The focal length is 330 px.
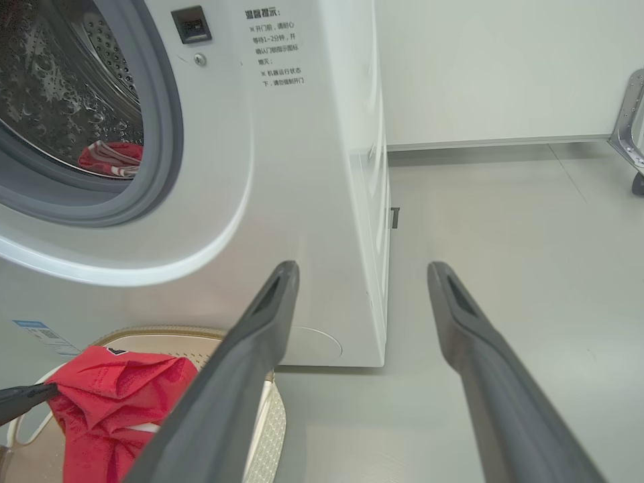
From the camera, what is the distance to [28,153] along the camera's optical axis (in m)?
0.405

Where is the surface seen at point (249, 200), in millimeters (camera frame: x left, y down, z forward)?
(61, -35, 290)

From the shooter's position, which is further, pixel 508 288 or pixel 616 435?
pixel 508 288

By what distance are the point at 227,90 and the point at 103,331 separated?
0.405m

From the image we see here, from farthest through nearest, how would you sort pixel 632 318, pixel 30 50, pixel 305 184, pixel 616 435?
pixel 30 50, pixel 632 318, pixel 616 435, pixel 305 184

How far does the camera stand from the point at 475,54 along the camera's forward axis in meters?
0.708

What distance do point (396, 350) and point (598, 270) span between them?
1.265ft

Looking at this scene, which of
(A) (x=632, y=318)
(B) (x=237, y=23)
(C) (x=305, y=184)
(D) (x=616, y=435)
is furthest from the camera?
(A) (x=632, y=318)

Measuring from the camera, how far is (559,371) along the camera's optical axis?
0.405 metres

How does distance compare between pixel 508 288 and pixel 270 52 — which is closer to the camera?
pixel 270 52

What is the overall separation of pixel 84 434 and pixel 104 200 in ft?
0.720

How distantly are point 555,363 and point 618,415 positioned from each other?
3.52 inches

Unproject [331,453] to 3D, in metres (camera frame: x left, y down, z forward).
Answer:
(-0.011, 0.269, 0.395)

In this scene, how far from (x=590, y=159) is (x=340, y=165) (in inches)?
34.11

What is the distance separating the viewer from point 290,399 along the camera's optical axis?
46.7 centimetres

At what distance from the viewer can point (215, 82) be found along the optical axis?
25.0cm

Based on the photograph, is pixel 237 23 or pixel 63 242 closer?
pixel 237 23

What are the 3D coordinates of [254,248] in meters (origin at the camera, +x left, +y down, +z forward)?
(0.065, 0.007, 0.325)

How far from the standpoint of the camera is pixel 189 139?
0.935 ft

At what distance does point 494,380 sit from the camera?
6.3cm

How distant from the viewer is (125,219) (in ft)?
1.145

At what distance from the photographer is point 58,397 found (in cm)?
27.8

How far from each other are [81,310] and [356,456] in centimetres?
40.2
